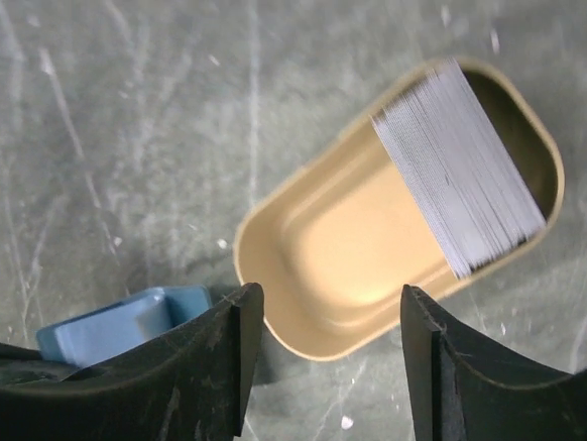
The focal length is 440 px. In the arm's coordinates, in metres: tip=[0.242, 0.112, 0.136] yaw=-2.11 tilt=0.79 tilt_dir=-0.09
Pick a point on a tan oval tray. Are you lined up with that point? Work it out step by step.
Tan oval tray: at (335, 241)
Spot straight below the gripper: (425, 236)
Offset right in the picture ≈ -0.060 m
Offset up in the picture ≈ -0.008 m
Picture right, in the arm's axes = (cos(yaw), sin(yaw)) = (cos(-2.11), sin(-2.11)) = (-0.513, -0.858)
Picture up, in the arm's axes = (-sin(yaw), cos(yaw)) = (0.858, -0.513)
Move = offset right × picture right + offset up × picture up = -0.060 × (-0.513, -0.858) + (-0.008) × (0.858, -0.513) = (0.024, 0.056) m
Target = tip + move = (0.242, 0.112) + (0.024, 0.056) = (0.266, 0.168) m
Distance to move = √(0.024² + 0.056²) = 0.061 m
Lined up (within 0.02 m)? 0.061 ≥ 0.02, so no
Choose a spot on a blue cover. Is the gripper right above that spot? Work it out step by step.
Blue cover: at (89, 338)
Spot straight below the gripper: (425, 236)
Offset right in the picture ≈ -0.218 m
Offset up in the picture ≈ -0.077 m
Picture right, in the arm's axes = (cos(yaw), sin(yaw)) = (cos(-2.11), sin(-2.11)) = (-0.513, -0.858)
Picture up, in the arm's axes = (-sin(yaw), cos(yaw)) = (0.858, -0.513)
Move = offset right × picture right + offset up × picture up = -0.218 × (-0.513, -0.858) + (-0.077) × (0.858, -0.513) = (0.046, 0.227) m
Target = tip + move = (0.242, 0.112) + (0.046, 0.227) = (0.288, 0.339) m
Distance to move = √(0.046² + 0.227²) = 0.232 m
Lined up (within 0.02 m)? 0.232 ≥ 0.02, so no
